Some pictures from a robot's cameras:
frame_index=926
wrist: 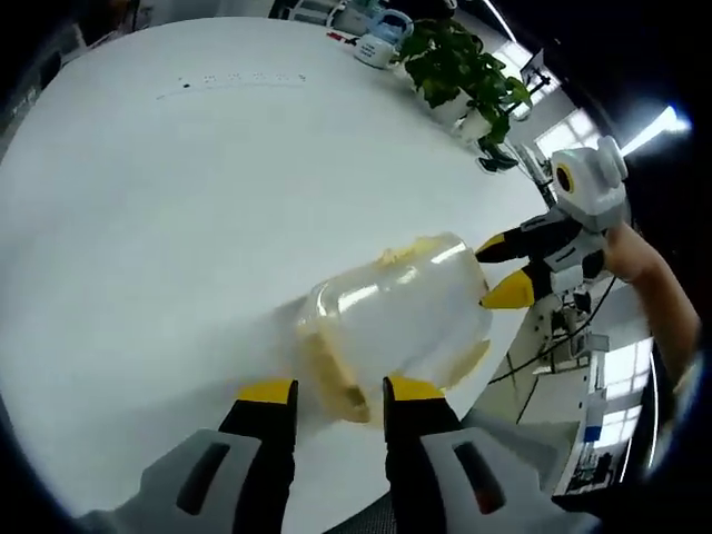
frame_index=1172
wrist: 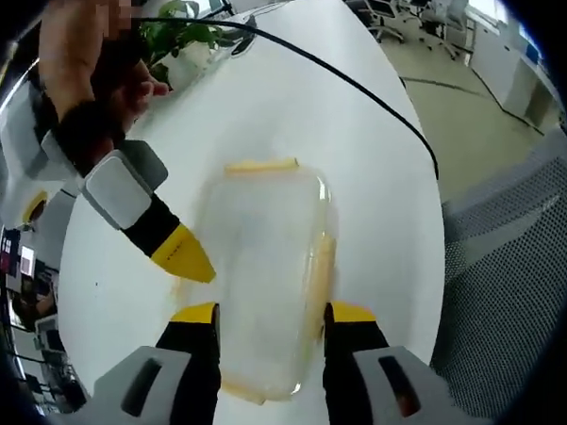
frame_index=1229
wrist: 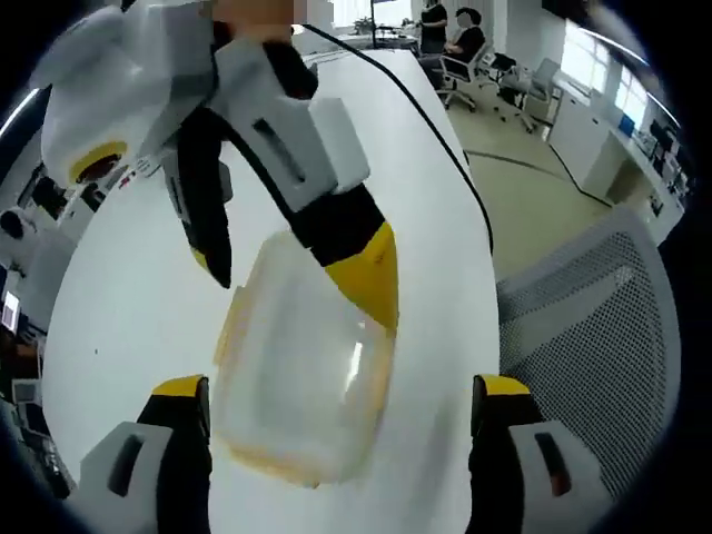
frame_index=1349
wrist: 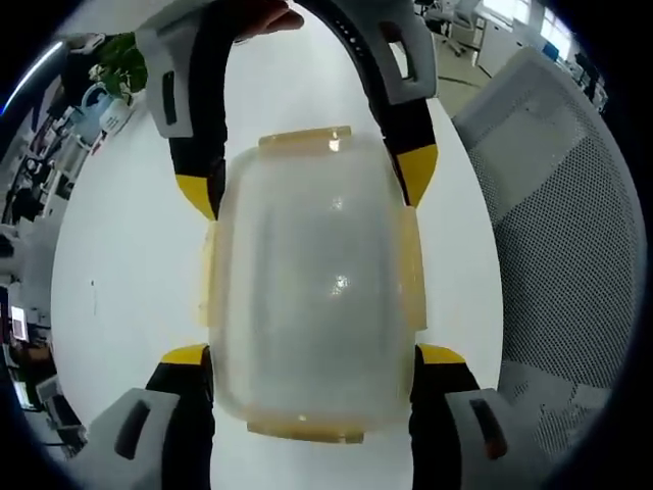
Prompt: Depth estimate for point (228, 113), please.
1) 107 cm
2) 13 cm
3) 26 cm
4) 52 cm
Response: 3) 26 cm

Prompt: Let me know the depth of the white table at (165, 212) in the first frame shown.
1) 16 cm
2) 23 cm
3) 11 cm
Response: 1) 16 cm

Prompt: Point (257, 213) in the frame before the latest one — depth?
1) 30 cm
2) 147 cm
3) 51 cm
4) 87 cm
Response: 1) 30 cm

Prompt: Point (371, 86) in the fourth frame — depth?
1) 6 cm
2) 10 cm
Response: 1) 6 cm

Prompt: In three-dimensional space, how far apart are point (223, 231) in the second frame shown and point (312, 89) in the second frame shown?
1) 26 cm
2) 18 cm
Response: 1) 26 cm

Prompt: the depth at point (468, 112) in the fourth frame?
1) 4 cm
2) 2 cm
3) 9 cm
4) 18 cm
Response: 4) 18 cm

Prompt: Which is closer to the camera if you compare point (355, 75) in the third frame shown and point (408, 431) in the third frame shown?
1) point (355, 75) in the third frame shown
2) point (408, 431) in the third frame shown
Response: 2) point (408, 431) in the third frame shown

